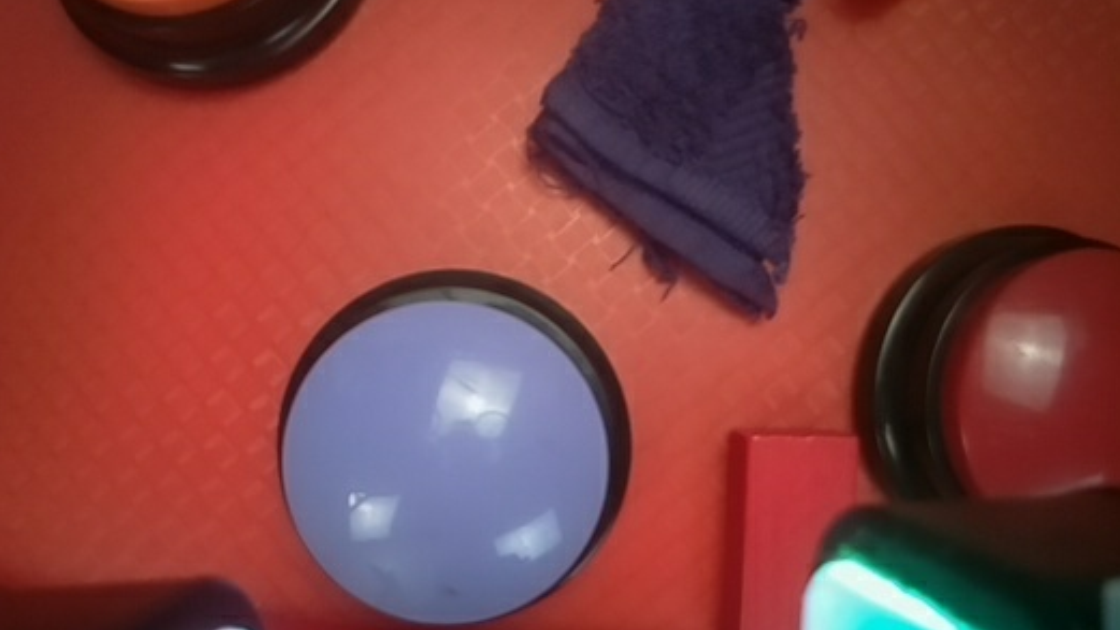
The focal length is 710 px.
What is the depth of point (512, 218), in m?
0.182
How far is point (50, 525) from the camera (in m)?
0.179
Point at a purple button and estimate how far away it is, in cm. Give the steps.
Location: (454, 450)
Edges: (453, 271), (453, 624)
Span in pixels = 624 - 271 = 353 px
Physical span ≈ 7.8 cm
Distance = focal length * physical span / span in pixels = 710 * 7.8 / 353 = 15.7 cm
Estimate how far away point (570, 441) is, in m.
0.151
